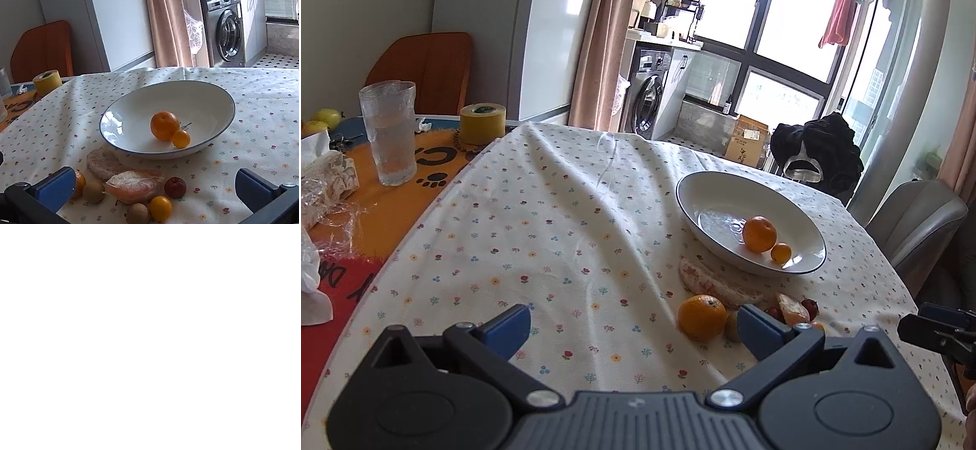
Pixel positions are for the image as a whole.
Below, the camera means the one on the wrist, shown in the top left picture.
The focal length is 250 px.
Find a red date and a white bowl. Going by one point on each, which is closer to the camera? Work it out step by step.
Red date: pixel (175, 186), depth ≈ 26.8 cm
White bowl: pixel (134, 99), depth ≈ 44.5 cm
Compare the depths: 26.8 < 44.5
Closer: red date
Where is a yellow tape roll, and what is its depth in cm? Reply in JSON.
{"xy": [46, 82], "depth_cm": 63.9}
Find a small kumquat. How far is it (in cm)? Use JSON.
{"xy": [180, 138], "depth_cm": 33.1}
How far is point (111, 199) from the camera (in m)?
0.286
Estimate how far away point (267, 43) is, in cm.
260.5
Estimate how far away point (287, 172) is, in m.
0.263
